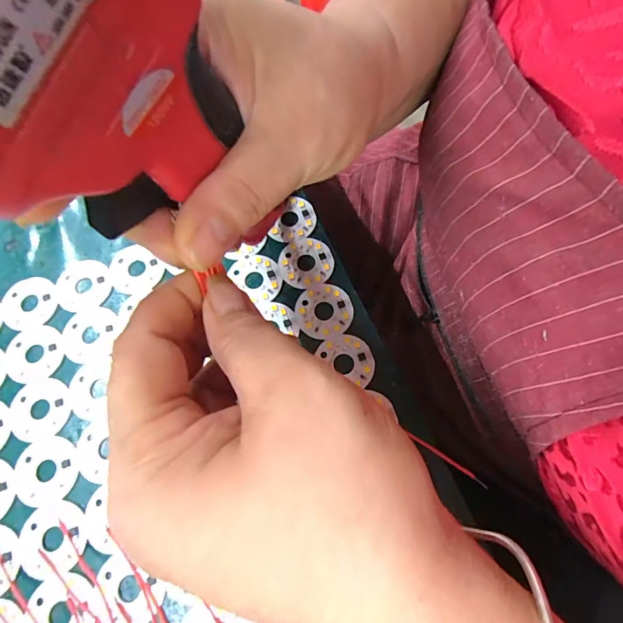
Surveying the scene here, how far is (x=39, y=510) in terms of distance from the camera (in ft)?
0.614

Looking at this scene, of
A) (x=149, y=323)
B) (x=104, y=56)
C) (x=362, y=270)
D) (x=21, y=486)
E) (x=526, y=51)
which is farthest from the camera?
(x=362, y=270)

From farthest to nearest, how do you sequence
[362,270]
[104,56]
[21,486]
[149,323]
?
[362,270] > [21,486] > [149,323] > [104,56]

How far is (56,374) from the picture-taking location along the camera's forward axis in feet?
0.683

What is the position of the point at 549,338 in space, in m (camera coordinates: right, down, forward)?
(0.098, 0.011, 0.154)

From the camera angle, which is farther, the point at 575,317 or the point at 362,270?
the point at 362,270

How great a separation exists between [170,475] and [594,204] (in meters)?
0.161

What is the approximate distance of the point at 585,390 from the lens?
5.68 inches

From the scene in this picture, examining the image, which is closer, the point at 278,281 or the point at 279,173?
the point at 279,173

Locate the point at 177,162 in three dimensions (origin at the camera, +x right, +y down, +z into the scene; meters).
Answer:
(-0.040, -0.045, 0.118)

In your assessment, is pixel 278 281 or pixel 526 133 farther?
pixel 278 281

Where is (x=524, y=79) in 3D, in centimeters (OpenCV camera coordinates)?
(8.2, -9.0, 14.5)

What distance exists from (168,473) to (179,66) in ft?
0.327

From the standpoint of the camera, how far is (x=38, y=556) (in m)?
0.181

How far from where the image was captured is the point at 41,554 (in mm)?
181

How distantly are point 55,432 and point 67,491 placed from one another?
3.0cm

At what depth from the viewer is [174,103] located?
0.339 ft

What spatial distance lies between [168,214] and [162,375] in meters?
0.055

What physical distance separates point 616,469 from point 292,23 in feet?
0.655

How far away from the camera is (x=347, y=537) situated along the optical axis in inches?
3.28

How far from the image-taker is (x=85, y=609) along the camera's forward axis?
17.2 cm

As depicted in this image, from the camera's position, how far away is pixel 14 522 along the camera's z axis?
0.612ft

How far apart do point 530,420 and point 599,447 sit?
0.029 m
